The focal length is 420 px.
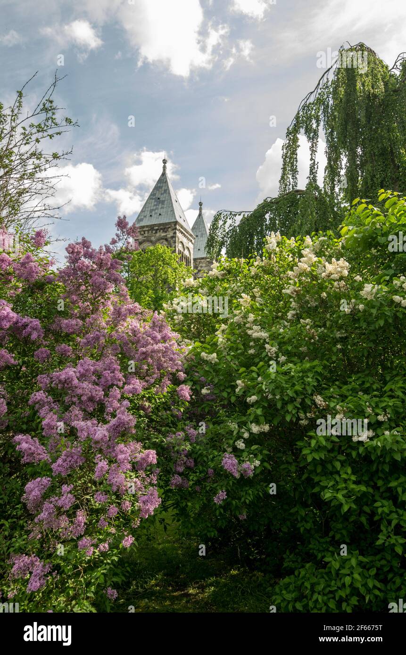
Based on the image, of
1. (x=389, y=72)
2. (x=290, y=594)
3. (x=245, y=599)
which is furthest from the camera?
(x=389, y=72)

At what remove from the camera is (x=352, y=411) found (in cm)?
389

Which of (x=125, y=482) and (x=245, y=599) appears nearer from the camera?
(x=125, y=482)

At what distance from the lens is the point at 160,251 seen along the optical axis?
29125 millimetres

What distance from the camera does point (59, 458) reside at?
11.2 ft

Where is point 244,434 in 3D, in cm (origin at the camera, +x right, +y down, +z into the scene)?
(42, 108, 421)

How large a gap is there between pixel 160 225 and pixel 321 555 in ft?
152

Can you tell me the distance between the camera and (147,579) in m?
5.82

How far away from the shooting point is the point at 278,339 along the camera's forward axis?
466 cm

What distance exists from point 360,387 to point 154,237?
45.4m

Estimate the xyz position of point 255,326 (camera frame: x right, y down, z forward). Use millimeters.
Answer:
(611, -14, 4852)

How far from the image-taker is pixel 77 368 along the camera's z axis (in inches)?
159

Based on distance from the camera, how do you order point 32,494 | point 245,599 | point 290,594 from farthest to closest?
1. point 245,599
2. point 290,594
3. point 32,494

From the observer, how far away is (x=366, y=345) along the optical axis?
14.0ft

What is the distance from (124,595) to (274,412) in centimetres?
321

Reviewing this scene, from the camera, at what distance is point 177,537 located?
7.76 meters

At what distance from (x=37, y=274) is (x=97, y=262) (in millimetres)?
688

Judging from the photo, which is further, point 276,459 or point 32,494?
point 276,459

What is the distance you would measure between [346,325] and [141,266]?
24.7 meters

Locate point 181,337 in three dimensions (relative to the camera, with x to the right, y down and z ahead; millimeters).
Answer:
(-335, 149, 6469)

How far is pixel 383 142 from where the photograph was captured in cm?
873

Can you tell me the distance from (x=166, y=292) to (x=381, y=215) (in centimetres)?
2201

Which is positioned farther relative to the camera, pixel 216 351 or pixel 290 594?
pixel 216 351
